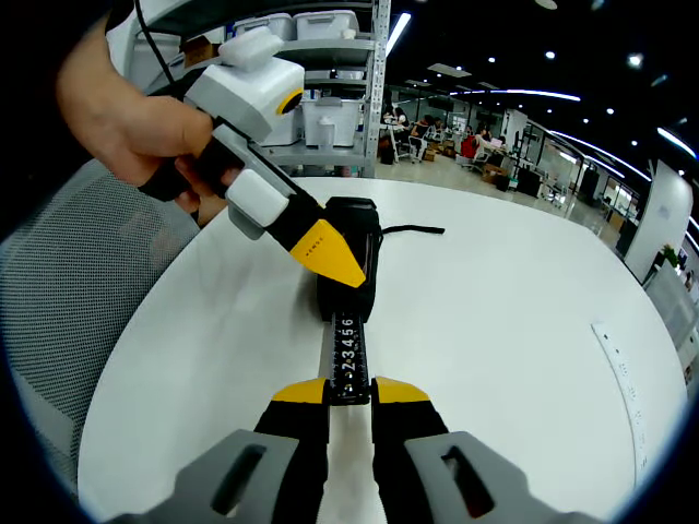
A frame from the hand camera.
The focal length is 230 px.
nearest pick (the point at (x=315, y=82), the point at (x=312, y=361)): the point at (x=312, y=361)
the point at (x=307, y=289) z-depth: 218 mm
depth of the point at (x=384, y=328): 189 mm
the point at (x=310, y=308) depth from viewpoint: 200 mm
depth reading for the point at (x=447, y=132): 4619 mm
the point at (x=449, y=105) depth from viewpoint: 4580 mm
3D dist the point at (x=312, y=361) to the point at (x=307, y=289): 78 mm
